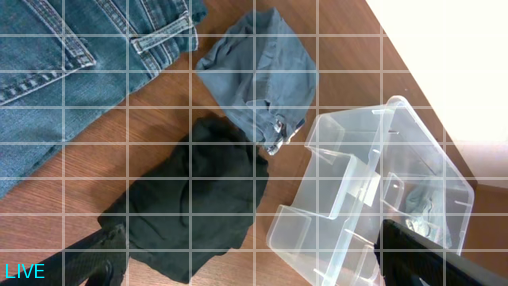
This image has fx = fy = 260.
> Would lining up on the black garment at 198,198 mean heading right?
No
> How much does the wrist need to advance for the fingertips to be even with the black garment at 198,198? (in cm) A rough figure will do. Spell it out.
Fifteen centimetres
